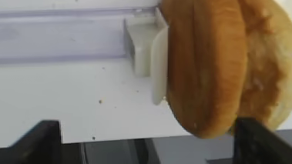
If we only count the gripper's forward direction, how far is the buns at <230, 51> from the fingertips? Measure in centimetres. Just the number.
4.2
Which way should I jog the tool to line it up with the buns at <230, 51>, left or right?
right
